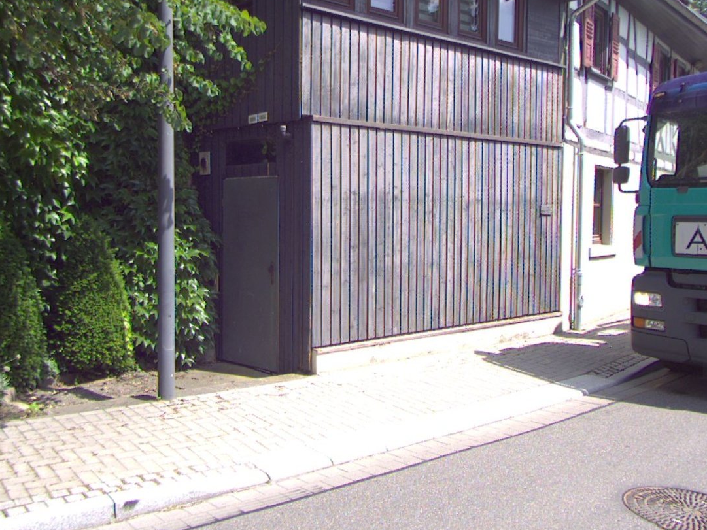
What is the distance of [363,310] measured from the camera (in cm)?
701

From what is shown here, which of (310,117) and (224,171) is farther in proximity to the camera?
(224,171)

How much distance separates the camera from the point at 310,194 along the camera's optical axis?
6435 mm

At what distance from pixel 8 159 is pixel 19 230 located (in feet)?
2.32

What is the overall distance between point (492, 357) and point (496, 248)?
64.0 inches

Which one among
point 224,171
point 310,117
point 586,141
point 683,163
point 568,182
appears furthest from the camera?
point 586,141

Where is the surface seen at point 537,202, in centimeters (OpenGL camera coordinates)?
(246, 82, -899)

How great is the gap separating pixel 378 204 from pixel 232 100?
194 cm

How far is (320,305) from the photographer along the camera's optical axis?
21.7ft

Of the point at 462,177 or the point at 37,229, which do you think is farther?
the point at 462,177

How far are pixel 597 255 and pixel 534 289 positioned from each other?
7.09 ft

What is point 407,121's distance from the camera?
743cm

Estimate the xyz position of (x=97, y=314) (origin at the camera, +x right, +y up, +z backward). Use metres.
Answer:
(-2.50, -0.47, -6.06)

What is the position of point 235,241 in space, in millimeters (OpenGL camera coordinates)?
(-1329, 250, -7127)

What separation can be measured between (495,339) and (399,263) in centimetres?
195

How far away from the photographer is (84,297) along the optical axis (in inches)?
237

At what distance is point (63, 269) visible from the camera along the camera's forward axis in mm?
6032

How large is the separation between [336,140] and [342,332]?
1.94 meters

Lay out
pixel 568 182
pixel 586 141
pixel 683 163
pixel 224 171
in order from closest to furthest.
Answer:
pixel 224 171 < pixel 683 163 < pixel 568 182 < pixel 586 141

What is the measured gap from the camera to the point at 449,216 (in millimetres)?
7831

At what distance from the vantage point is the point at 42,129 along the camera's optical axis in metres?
6.42

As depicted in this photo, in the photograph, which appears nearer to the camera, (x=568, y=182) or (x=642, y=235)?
(x=642, y=235)

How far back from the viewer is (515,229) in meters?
8.80
